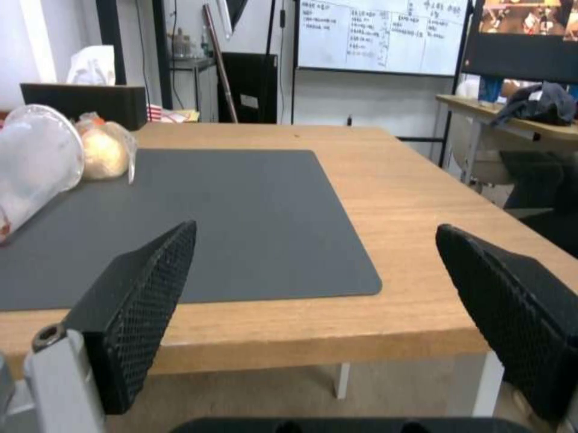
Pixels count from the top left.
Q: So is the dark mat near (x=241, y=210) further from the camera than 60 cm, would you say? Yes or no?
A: No.
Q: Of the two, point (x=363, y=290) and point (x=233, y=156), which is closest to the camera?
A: It's point (x=363, y=290).
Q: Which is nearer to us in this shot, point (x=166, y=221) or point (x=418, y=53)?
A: That's point (x=166, y=221).
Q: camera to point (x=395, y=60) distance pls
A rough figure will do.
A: 252 cm.
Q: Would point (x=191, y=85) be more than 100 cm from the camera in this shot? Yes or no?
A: Yes.
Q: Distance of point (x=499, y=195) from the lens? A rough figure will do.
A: Roughly 240 cm.
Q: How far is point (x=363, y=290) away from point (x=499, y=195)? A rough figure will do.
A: It comes to 274 cm.
